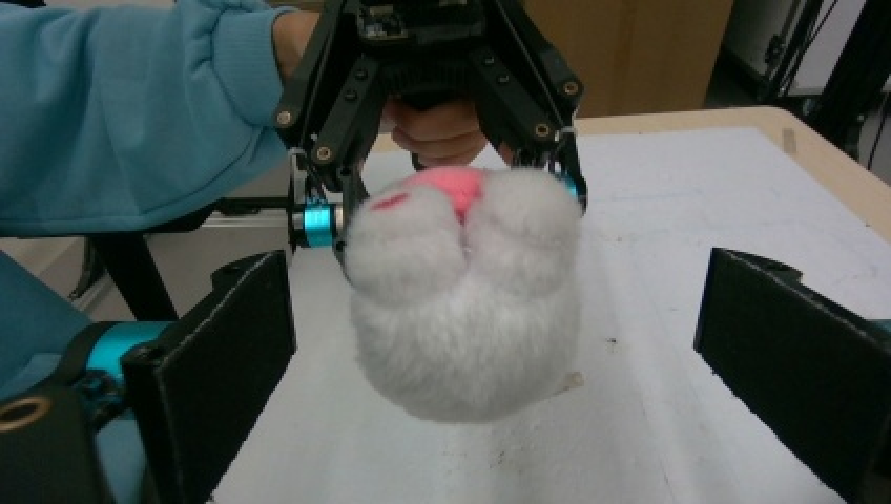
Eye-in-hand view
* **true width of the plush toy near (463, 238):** 4.1cm
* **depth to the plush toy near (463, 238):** 7.9cm
